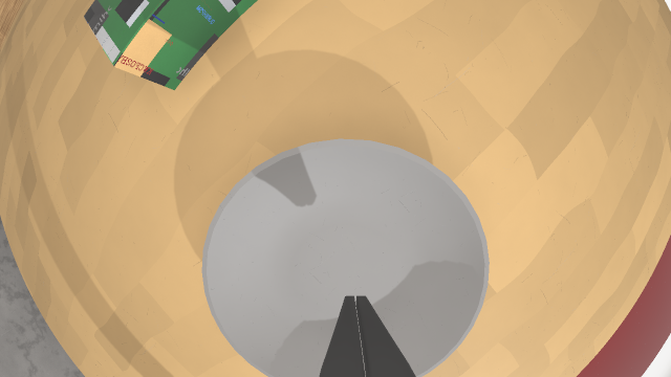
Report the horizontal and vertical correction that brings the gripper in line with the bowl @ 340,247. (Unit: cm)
0.7 cm to the left and 1.8 cm up
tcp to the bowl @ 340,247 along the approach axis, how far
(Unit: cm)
3.1 cm
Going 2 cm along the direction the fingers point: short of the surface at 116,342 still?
yep
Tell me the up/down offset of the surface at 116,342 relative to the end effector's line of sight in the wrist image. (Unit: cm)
11.8 cm down
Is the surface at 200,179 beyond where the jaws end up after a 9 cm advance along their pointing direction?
nope
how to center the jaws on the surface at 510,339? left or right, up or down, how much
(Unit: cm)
13.6 cm to the right and 7.4 cm down
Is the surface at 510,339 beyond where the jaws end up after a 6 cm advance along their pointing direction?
nope
